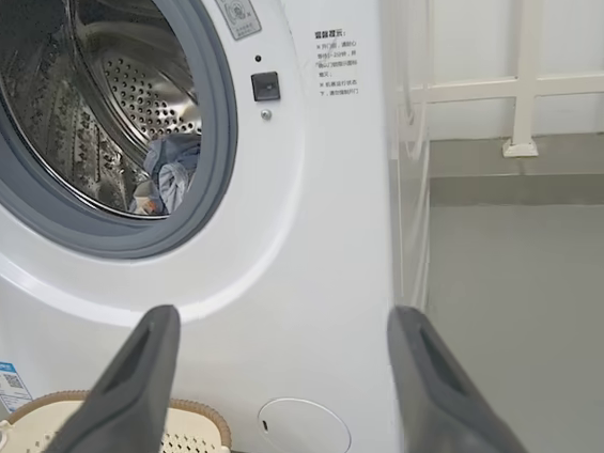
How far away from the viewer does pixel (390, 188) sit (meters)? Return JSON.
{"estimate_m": 0.417}
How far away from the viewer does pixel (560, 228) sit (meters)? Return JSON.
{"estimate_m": 1.068}
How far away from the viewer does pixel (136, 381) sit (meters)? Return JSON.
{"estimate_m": 0.077}
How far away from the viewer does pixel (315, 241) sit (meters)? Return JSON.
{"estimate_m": 0.452}
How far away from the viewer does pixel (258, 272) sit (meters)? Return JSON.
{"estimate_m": 0.487}
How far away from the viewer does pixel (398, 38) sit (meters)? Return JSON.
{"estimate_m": 0.402}
